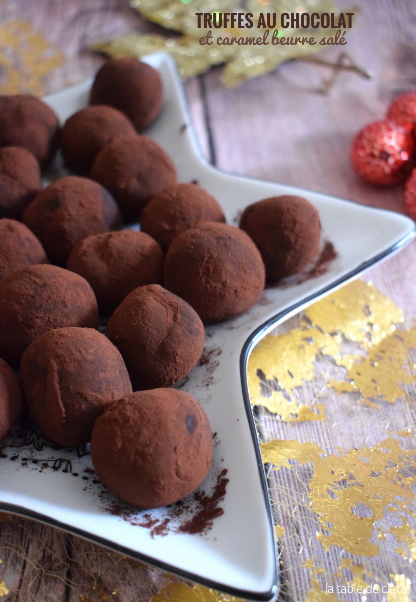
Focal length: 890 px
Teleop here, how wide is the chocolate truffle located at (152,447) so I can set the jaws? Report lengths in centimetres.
Close to 2.9 cm.

